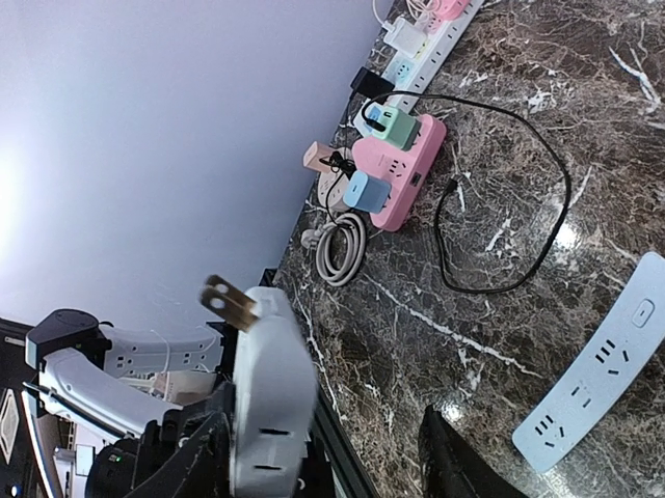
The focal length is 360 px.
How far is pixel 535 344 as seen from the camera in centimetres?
25.3

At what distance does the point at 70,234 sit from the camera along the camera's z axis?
23.60 inches

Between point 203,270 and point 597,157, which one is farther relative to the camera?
point 203,270

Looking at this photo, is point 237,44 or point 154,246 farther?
point 154,246

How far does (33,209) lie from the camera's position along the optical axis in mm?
544

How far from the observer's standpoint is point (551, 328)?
244 mm

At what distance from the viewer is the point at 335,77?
0.64 meters

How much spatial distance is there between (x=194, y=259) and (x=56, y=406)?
1.613ft

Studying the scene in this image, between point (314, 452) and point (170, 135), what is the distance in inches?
23.40

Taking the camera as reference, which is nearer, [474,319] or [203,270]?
[474,319]

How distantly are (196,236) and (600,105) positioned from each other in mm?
702

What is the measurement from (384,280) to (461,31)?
0.35 m

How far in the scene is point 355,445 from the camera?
41.1 cm

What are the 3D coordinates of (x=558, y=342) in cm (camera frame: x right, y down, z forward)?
(18.8, 7.5, 23.5)

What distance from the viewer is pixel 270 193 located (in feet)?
2.35

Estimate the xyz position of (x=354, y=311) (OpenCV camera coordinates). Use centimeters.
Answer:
(4.4, 8.5, 48.1)

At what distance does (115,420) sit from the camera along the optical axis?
252 millimetres
